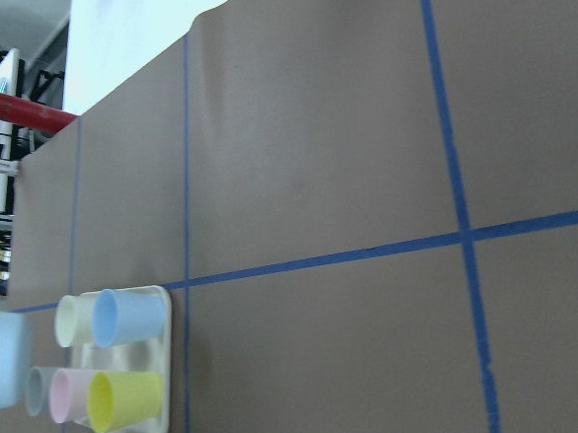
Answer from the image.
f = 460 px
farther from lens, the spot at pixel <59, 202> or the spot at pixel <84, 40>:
spot at pixel <84, 40>
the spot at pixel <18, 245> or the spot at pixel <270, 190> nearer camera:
spot at pixel <270, 190>
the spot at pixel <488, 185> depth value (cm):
36.5
